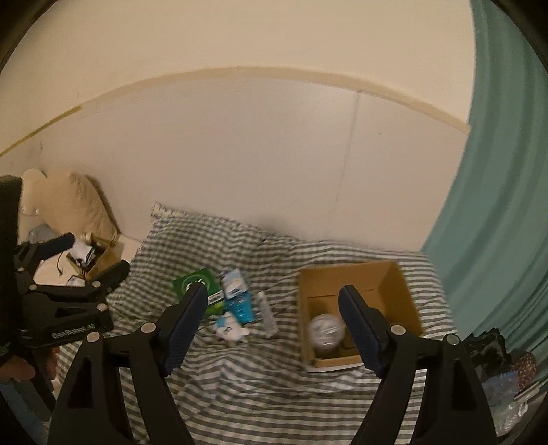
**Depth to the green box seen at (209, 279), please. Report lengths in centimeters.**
41.6 cm.

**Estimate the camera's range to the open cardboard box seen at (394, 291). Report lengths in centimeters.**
41.0 cm.

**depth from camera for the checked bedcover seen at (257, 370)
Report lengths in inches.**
11.7 in.

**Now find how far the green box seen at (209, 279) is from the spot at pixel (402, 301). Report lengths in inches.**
16.2 in.

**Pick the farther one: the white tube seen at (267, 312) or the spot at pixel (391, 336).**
The white tube seen at (267, 312).

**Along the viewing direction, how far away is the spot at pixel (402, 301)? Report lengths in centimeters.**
37.1 cm.

